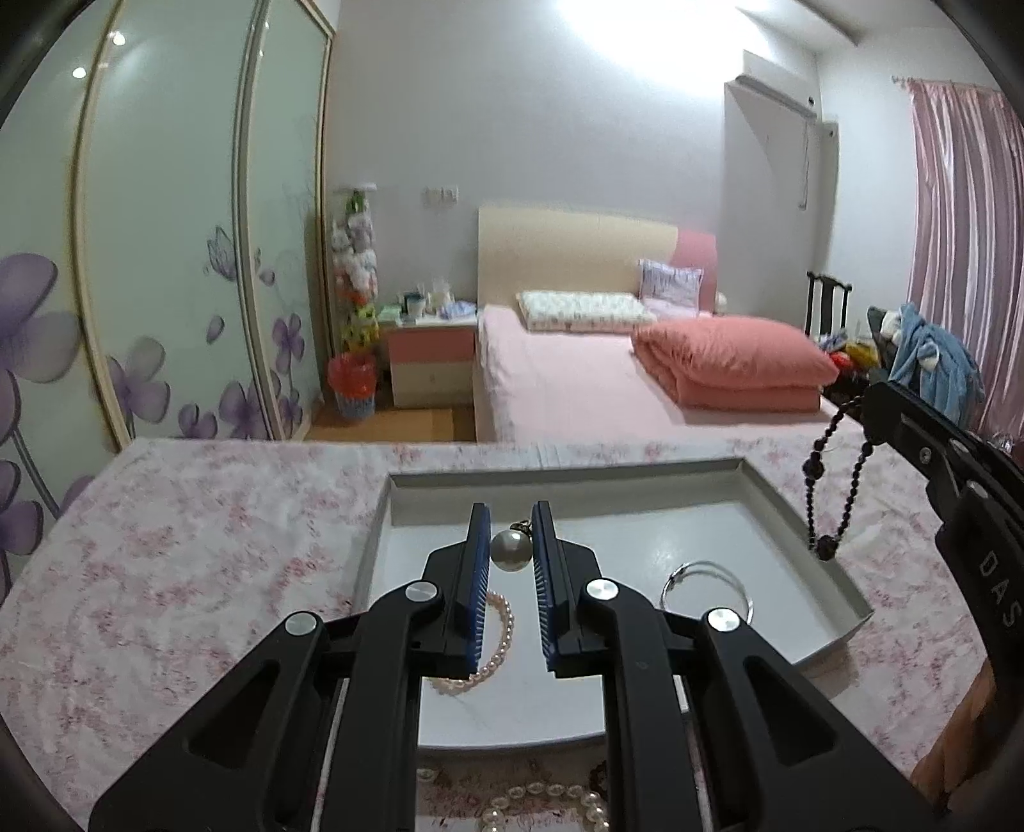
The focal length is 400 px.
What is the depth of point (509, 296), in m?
2.127
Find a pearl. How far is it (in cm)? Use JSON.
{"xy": [510, 547], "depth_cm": 12.1}
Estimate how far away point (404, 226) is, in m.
1.952
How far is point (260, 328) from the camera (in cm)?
131.0
